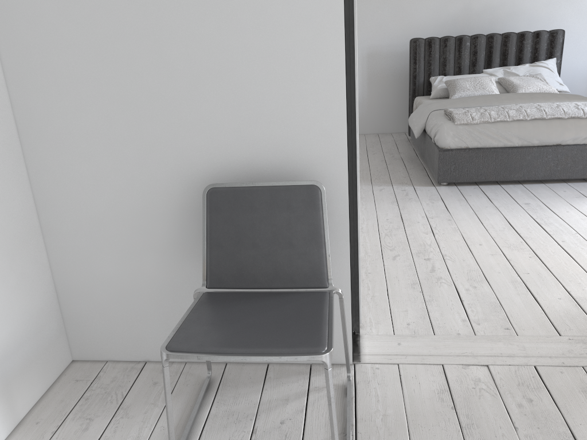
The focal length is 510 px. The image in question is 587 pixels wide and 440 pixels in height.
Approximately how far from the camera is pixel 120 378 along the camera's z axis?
80.5 inches

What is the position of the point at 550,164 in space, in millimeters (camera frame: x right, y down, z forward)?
(2069, -435, 4091)

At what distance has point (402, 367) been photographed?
2003mm

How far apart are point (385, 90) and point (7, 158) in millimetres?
5356

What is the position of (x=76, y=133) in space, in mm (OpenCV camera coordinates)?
(-784, -307, 1836)

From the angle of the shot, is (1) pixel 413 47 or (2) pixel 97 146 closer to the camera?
(2) pixel 97 146

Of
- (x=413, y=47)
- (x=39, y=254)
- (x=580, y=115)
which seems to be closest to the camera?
(x=39, y=254)

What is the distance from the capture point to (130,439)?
1.72 meters

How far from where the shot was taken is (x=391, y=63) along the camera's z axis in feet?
20.9

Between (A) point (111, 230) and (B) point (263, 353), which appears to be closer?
(B) point (263, 353)

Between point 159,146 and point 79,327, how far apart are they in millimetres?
876

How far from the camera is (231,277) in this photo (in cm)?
175

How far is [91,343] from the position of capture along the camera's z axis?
2.15m

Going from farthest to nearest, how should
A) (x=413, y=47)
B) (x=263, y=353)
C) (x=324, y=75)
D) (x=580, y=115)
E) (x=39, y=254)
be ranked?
(x=413, y=47) → (x=580, y=115) → (x=39, y=254) → (x=324, y=75) → (x=263, y=353)

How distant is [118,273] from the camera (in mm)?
2016

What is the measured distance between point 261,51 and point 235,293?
0.81 metres

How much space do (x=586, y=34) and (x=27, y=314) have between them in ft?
21.6

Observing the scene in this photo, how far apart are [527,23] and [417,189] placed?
328 cm

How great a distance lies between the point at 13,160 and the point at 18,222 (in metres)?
0.23

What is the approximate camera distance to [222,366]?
208cm

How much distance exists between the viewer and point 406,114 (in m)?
6.55

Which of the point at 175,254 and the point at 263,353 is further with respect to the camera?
the point at 175,254

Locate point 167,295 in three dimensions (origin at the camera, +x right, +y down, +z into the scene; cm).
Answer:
(-50, 31, 203)
